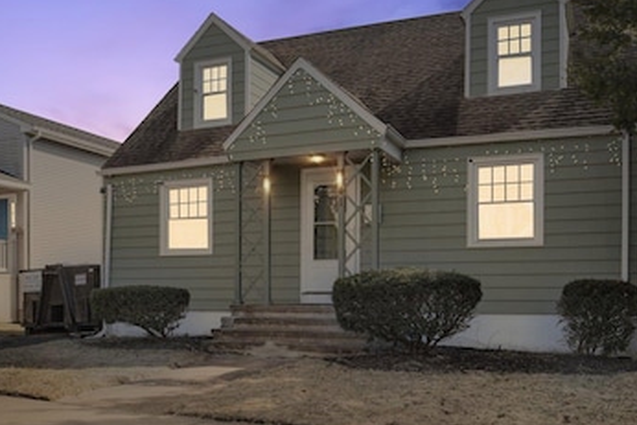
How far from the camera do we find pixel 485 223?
1181cm

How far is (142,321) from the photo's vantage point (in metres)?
12.6

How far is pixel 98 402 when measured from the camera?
7.37 m

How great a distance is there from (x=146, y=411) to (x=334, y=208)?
21.6ft

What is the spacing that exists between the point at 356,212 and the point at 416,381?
4.69 meters

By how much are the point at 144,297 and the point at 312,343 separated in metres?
3.54

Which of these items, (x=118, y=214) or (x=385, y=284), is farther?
(x=118, y=214)

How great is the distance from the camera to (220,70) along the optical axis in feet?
47.8

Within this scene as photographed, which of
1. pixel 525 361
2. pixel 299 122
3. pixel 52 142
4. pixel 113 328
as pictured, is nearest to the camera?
pixel 525 361

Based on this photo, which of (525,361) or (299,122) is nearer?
(525,361)

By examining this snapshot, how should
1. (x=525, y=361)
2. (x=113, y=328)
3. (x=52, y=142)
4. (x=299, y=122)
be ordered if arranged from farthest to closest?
1. (x=52, y=142)
2. (x=113, y=328)
3. (x=299, y=122)
4. (x=525, y=361)

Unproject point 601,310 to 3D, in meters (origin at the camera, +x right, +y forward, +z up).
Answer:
(3.95, 9.87, -1.36)

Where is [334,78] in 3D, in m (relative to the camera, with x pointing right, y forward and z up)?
(0.32, 14.31, 2.74)

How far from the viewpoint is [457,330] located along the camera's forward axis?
9.90m

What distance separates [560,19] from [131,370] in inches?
348

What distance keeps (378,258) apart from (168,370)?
4195mm

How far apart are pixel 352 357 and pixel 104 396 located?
355cm

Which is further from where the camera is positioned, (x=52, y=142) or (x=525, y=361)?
(x=52, y=142)

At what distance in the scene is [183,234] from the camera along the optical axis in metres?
14.2

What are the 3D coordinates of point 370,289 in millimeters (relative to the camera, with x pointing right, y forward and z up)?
(727, 9744, -1068)

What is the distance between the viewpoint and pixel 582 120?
1113 cm

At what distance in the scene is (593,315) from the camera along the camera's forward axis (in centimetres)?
994

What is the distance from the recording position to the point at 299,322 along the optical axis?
37.2ft
